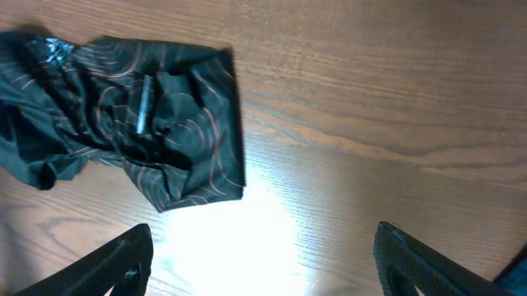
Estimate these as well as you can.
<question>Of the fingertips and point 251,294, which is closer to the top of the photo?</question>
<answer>the fingertips</answer>
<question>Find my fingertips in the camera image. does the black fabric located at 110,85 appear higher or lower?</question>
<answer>higher</answer>
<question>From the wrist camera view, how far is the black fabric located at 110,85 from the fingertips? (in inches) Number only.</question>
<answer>13.7</answer>
